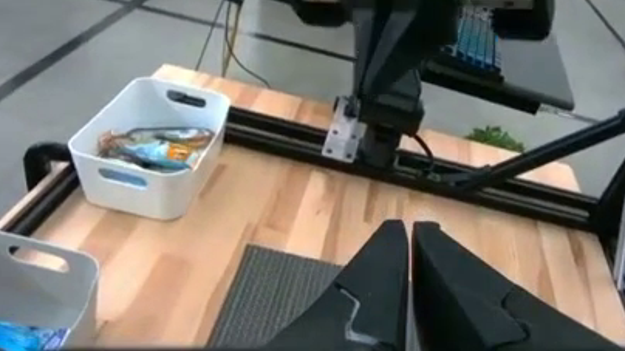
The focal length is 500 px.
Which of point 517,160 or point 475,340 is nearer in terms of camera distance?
point 475,340

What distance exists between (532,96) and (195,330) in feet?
2.447

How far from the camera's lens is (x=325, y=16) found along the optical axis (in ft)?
1.235

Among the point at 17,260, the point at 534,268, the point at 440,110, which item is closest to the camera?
the point at 17,260

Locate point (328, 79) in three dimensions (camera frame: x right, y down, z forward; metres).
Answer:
(0.092, -0.512, 2.662)

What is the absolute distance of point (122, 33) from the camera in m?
2.763

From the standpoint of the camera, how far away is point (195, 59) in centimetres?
267.4

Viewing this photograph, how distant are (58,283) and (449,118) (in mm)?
2107

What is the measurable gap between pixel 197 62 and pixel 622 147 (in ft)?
7.637

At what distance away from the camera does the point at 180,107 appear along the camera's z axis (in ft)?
2.450

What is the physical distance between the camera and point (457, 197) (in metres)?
0.741

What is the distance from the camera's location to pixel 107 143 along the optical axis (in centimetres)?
64.9

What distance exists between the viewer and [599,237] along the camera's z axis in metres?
0.726

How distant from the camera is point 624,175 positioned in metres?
0.673

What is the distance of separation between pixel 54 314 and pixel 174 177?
0.178 metres

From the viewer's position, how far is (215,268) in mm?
589

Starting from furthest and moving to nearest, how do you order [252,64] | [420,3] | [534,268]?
1. [252,64]
2. [534,268]
3. [420,3]

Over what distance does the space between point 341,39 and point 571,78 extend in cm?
152.4

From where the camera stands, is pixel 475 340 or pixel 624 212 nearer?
pixel 475 340

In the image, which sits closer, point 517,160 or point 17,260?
point 17,260

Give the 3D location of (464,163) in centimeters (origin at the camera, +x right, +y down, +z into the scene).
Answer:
(25.3, -2.0, 81.0)

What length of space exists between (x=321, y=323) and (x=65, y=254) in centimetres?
47.9

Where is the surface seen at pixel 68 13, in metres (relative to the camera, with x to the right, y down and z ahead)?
(-1.330, -0.895, 2.847)
